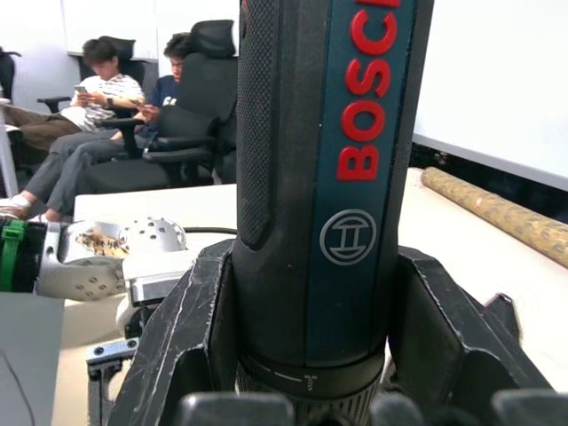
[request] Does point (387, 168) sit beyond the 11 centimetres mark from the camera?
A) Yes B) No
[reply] B)
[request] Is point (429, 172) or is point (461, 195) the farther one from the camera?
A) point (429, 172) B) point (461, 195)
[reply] A)
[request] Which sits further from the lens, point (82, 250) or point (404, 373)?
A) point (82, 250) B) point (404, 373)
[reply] A)
